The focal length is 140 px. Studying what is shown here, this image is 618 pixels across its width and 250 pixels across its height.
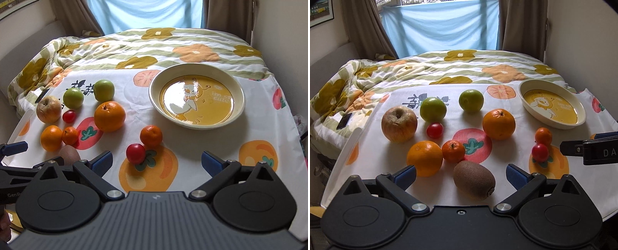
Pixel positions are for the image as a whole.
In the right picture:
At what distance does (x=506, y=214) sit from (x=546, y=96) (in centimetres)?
39.4

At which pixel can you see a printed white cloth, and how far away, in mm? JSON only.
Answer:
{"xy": [502, 159], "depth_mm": 235}

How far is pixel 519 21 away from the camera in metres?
1.010

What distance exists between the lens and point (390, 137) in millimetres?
233

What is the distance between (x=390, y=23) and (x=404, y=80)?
3.303 ft

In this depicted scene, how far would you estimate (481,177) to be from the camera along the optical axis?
7.00 inches

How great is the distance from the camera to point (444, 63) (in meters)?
1.009

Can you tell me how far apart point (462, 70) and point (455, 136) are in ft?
2.325

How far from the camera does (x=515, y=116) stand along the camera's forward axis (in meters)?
0.307

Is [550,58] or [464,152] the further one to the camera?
[550,58]

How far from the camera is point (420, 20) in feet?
3.759

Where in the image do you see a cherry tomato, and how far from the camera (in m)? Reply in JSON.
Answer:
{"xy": [434, 130], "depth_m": 0.262}

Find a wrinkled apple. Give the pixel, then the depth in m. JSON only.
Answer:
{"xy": [399, 124], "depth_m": 0.228}

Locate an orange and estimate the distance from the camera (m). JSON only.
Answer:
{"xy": [425, 158], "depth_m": 0.198}

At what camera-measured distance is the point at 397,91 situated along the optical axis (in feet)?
1.352

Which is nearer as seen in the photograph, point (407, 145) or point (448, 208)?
point (448, 208)

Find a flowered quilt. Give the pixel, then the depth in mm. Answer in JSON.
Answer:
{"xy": [445, 65], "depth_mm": 983}

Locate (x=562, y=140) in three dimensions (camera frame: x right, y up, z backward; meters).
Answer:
(0.214, -0.015, -0.252)

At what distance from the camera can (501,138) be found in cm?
24.6

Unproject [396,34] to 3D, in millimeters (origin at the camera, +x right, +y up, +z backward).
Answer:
(-764, 1141, -1230)

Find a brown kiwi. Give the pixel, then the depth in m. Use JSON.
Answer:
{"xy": [474, 180], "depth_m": 0.176}

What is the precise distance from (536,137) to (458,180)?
6.41 inches

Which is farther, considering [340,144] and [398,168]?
[340,144]
